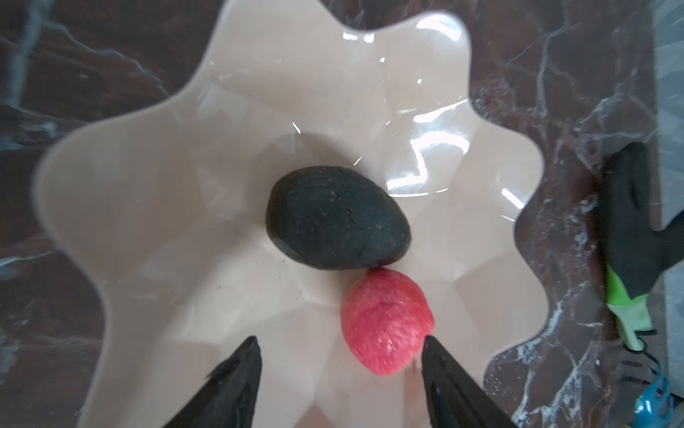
1. please estimate depth for pixel (217, 250)
About 5.1 in.
2. Is pixel (499, 40) at a shallower depth than pixel (559, 314)? Return a boolean.
True
3. Given pixel (509, 388) and pixel (222, 195), return the one closer to the camera.
Pixel (222, 195).
4. Let me check the distance from pixel (217, 250) to pixel (559, 314).
About 14.5 in.
5. Range to pixel (481, 74)?
About 9.1 in.
